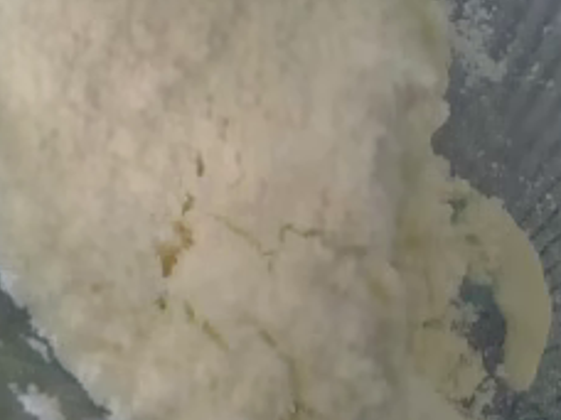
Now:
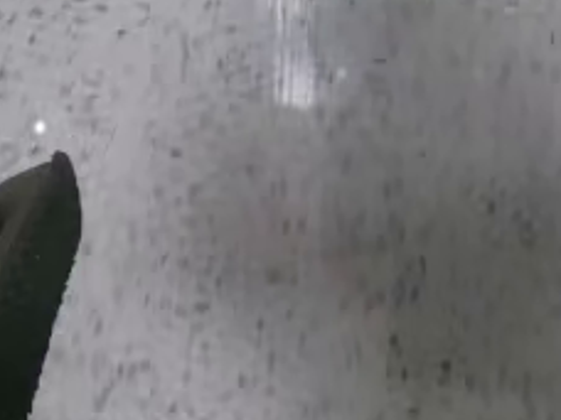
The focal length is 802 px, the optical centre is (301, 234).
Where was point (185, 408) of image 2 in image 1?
out of view
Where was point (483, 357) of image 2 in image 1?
out of view
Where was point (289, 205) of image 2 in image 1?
out of view
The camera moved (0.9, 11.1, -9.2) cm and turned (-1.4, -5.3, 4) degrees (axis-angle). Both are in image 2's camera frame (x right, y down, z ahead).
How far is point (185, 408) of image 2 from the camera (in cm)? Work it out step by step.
In image 1: out of view, so can't triangulate
Depth: about 22.8 cm
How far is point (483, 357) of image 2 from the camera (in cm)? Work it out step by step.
In image 1: out of view, so can't triangulate
Depth: about 23.2 cm
